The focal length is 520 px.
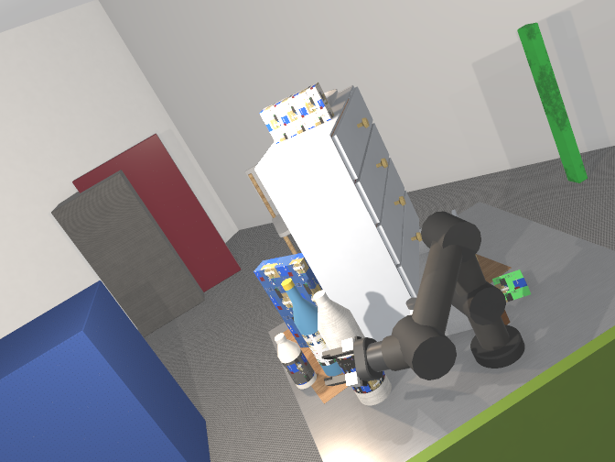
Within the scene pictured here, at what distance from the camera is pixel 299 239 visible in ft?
4.228

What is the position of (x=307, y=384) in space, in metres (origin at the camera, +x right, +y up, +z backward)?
(0.001, -0.423, -1.450)

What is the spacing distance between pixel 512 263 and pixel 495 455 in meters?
0.835

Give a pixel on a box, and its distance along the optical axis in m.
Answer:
[297,113], 1.296 m

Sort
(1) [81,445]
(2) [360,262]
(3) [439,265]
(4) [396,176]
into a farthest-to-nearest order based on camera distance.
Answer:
(1) [81,445]
(4) [396,176]
(2) [360,262]
(3) [439,265]

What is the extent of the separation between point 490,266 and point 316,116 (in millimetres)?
683

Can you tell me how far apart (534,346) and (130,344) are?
179.3 cm

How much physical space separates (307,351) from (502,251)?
658mm

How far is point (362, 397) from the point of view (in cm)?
127.3

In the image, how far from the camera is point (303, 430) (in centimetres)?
240.1

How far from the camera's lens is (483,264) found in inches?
61.37

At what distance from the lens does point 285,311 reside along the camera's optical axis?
157.4 centimetres

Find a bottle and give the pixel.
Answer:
(295, 362)

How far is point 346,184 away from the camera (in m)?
1.197

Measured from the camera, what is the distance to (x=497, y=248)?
1595 millimetres

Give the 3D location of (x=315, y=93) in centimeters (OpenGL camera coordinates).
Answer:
(1.8, 33.0, -125.9)

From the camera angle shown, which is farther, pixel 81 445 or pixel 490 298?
pixel 81 445

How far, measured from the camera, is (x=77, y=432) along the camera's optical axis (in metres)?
2.062

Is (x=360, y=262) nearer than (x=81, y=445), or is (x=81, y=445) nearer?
(x=360, y=262)
